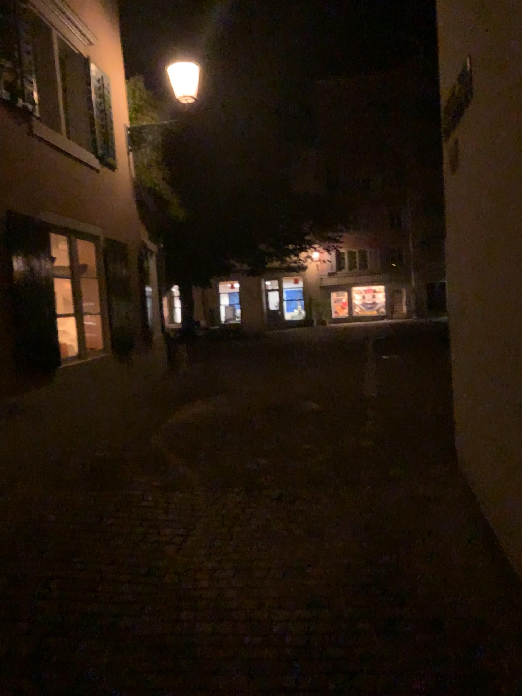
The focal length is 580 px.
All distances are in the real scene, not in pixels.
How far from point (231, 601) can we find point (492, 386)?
5.57ft

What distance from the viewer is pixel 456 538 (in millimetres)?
3225

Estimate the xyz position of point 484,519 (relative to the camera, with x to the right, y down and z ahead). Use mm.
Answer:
(1221, 975, 3176)

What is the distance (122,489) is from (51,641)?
6.17ft

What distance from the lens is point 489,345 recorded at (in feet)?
9.83

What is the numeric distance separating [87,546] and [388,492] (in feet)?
6.64

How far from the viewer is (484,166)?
2.70 metres

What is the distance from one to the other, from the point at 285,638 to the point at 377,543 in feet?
3.13

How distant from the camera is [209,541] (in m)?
3.56

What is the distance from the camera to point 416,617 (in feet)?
8.40

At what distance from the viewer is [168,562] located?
333cm

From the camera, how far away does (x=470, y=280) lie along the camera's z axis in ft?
10.2

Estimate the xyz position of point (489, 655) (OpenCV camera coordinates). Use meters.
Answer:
(0.90, 1.23, 2.27)

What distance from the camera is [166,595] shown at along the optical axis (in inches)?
117

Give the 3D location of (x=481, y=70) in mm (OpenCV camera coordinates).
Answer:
(968, -1179, 2547)

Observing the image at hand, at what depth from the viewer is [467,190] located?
9.59 feet

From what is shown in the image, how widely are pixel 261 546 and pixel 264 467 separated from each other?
4.85ft
